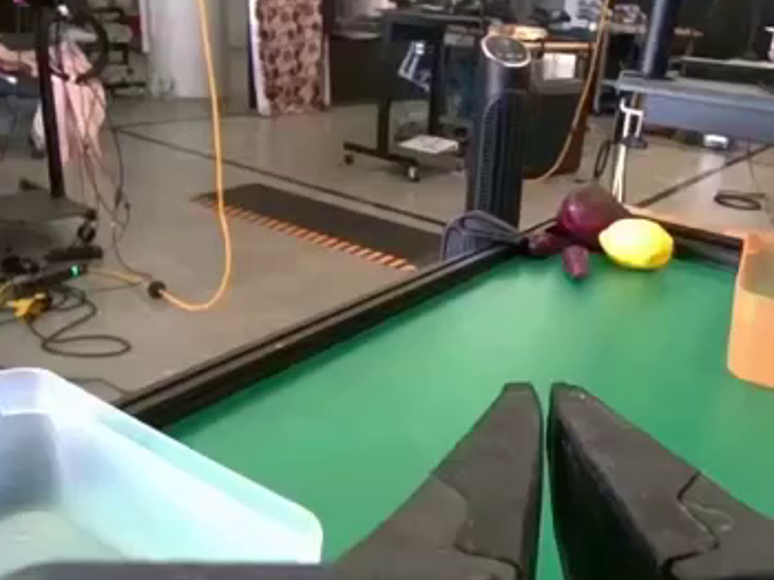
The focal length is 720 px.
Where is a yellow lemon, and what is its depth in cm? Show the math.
Position in the image: (637, 244)
Edge pixels: (600, 243), (673, 243)
Size in pixels = 673 - 600 = 73 px
True size ~ 7.2 cm
Distance from the camera = focal length * true size / size in pixels = 720 * 7.2 / 73 = 71.0 cm
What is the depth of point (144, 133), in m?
5.03
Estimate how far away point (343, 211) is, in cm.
378.9
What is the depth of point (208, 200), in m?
3.83
